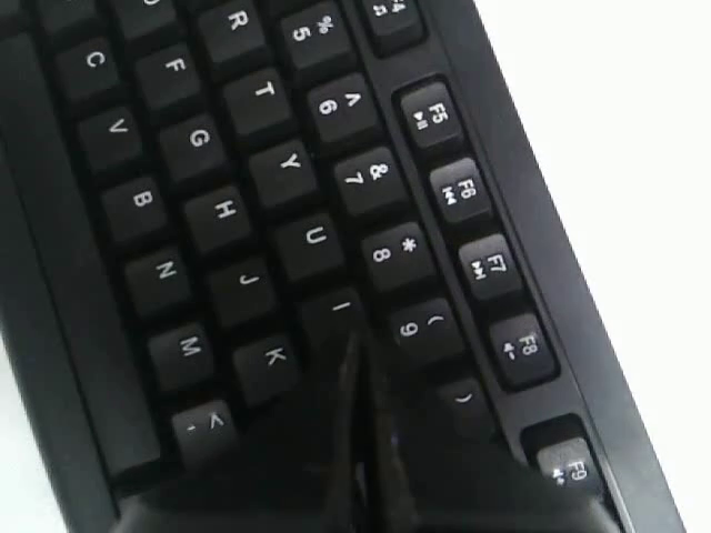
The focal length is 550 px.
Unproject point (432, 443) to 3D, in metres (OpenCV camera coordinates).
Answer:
(0.010, 0.026, 0.071)

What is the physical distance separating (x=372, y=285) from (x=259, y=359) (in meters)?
0.032

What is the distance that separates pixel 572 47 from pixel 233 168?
0.095 metres

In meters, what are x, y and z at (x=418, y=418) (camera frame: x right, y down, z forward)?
(0.009, 0.025, 0.079)

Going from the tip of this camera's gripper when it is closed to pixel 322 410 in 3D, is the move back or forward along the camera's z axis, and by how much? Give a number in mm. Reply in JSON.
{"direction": "back", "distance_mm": 39}

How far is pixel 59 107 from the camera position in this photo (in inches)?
5.56

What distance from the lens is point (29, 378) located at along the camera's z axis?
0.142 m

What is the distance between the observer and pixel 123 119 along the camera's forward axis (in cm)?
13.9

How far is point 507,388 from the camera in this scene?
0.415 feet

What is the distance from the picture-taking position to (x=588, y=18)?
0.485 ft

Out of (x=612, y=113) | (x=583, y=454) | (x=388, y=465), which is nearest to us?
(x=388, y=465)

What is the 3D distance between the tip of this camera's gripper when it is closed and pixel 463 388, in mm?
25

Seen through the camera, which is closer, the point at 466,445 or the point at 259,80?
the point at 466,445

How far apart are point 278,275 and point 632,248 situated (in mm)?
92

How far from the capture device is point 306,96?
0.441 feet

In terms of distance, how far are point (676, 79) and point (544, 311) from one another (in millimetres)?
74

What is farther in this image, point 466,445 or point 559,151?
point 559,151

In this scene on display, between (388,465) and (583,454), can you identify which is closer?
(388,465)

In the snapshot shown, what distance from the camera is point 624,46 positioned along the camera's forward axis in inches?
5.79

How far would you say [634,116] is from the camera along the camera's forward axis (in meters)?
0.146

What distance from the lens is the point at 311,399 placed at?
8.5cm

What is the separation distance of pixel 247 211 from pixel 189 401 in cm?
4.8

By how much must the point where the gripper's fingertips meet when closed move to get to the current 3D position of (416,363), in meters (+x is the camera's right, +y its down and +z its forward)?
(0.013, -0.006, 0.008)

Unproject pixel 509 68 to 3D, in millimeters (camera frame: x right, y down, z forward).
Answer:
(42, -47, 148)

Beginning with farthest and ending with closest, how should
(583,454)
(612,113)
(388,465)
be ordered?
(612,113) > (583,454) > (388,465)

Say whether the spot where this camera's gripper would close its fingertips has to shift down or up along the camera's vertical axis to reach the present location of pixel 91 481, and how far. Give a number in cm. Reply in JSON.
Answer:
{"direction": "down", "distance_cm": 2.5}
